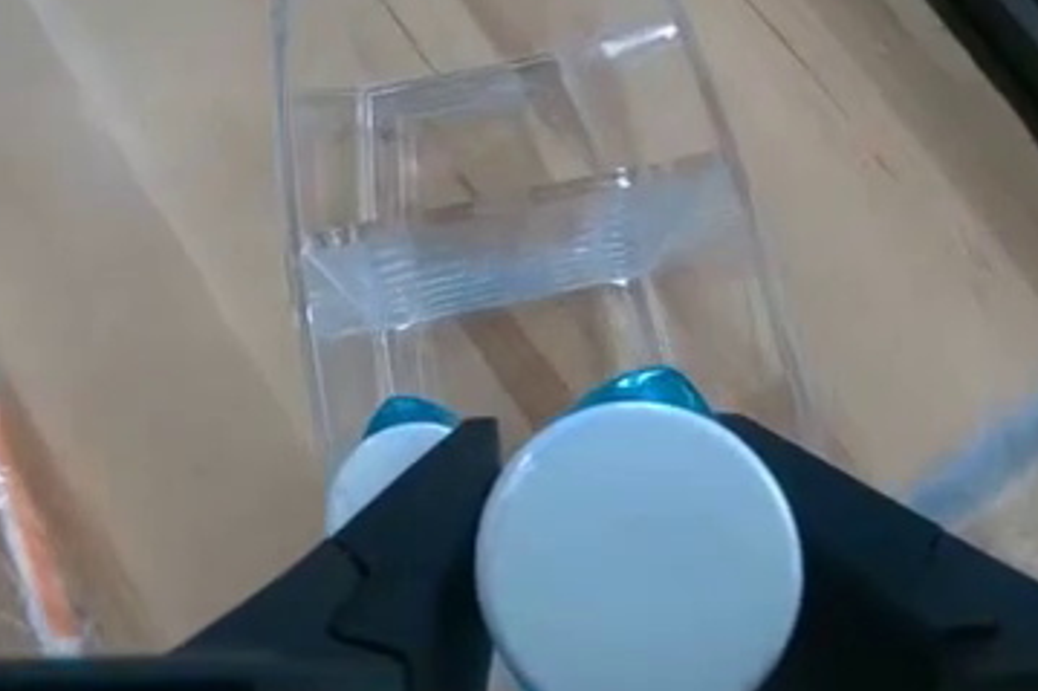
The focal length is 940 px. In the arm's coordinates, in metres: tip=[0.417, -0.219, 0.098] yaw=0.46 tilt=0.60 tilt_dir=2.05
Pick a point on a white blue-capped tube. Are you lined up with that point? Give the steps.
White blue-capped tube: pixel (637, 550)
Where the gripper would land if it went straight down: (617, 445)
Error right in the image ≈ -0.003 m
Error up in the image ≈ -0.011 m
Image right, in the arm's axes = (cos(yaw), sin(yaw)) = (cos(0.46), sin(0.46)) = (0.896, 0.444)
Image up, in the arm's axes = (-sin(yaw), cos(yaw)) = (-0.444, 0.896)
Move = error right * image right + error up * image up = -0.003 * (0.896, 0.444) + (-0.011) * (-0.444, 0.896) = (0.002, -0.011) m
Target = tip + move = (0.417, -0.219) + (0.002, -0.011) = (0.419, -0.230) m
Length of the move = sqrt(0.002^2 + (-0.011)^2) = 0.011 m
Lined up (within 0.02 m)? 0.011 < 0.02, so yes
